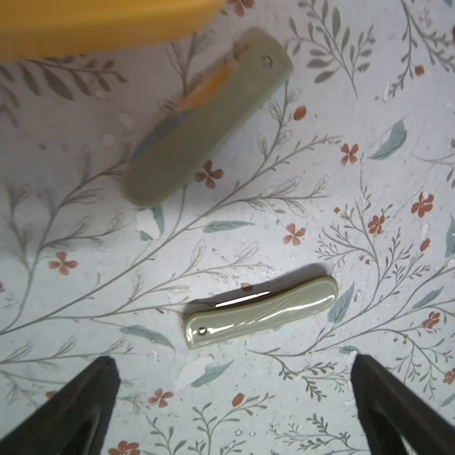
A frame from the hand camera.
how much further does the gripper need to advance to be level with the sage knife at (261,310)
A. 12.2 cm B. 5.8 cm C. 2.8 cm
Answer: B
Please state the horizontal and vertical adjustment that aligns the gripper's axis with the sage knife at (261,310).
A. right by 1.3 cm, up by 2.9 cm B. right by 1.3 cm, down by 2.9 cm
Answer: B
